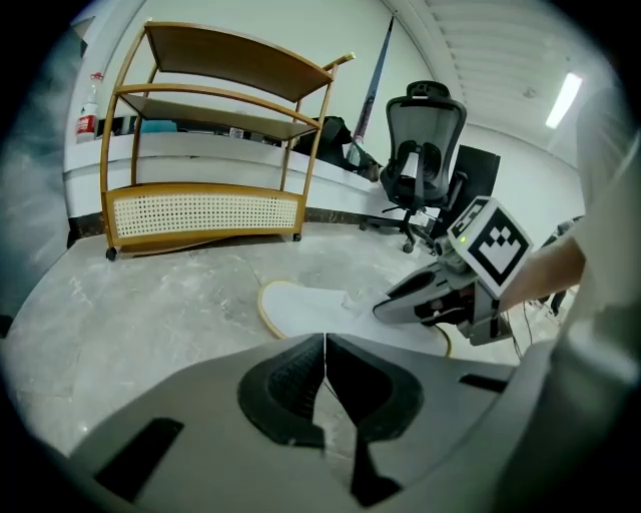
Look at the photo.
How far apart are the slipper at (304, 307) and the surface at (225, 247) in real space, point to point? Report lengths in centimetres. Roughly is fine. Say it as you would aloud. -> Thirty-nine centimetres
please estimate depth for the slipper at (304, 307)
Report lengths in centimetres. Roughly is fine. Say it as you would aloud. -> Twenty-two centimetres
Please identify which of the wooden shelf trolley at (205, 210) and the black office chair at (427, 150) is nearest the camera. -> The wooden shelf trolley
